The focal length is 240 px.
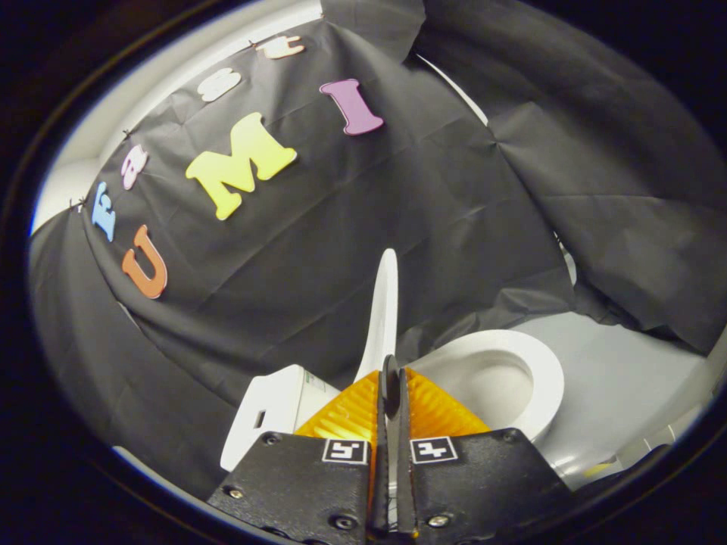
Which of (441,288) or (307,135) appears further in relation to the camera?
(441,288)

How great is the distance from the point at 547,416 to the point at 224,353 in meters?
1.319

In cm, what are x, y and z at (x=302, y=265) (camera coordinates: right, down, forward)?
(-24.4, -3.3, 95.5)

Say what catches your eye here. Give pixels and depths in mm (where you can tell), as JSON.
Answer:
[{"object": "toilet lid", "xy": [382, 314]}, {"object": "toilet seat", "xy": [542, 378], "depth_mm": 302}]

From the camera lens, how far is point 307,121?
73.8 cm

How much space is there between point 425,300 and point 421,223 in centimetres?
41.3

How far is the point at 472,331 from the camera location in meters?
1.100

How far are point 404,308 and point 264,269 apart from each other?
0.649 metres

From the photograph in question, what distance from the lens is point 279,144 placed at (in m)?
0.757

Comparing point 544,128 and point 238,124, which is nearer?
point 544,128

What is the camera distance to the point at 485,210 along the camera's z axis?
2.929 ft

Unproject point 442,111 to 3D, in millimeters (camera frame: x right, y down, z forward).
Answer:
(288, -748, 730)

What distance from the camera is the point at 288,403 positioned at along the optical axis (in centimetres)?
41.6

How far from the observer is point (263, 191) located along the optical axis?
82.0cm

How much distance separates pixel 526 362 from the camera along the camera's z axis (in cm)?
36.1

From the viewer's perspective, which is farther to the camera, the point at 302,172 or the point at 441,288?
the point at 441,288

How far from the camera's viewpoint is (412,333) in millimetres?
1176

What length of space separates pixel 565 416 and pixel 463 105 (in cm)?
137.6
